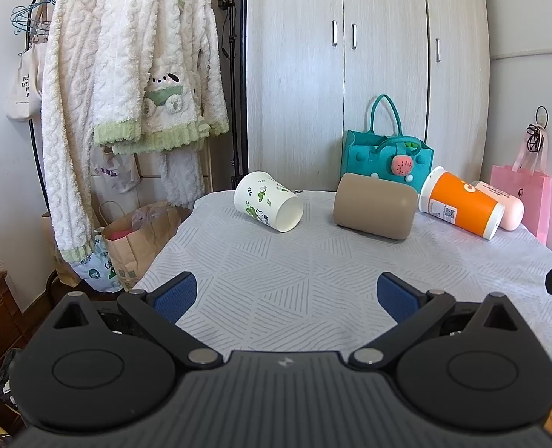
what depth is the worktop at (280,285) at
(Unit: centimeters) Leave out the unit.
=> 27.7
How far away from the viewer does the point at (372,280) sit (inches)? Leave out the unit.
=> 11.0
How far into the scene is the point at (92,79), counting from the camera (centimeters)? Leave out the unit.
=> 60.4
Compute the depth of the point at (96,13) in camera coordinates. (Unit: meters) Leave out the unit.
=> 0.504
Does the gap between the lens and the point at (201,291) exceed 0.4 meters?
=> Nope
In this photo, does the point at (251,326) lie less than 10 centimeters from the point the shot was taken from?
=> Nope
